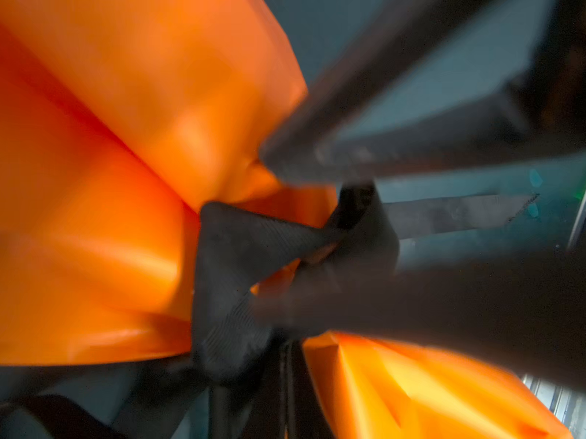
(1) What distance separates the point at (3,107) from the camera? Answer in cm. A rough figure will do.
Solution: 5 centimeters.
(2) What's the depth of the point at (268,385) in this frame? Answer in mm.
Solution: 70 millimeters.
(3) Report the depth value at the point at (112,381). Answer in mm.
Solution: 110 millimeters.
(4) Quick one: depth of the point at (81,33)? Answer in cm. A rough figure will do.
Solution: 5 centimeters.
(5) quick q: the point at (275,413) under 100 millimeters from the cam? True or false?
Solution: True.
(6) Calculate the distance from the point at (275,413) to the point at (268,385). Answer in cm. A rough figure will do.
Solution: 1 centimeter.
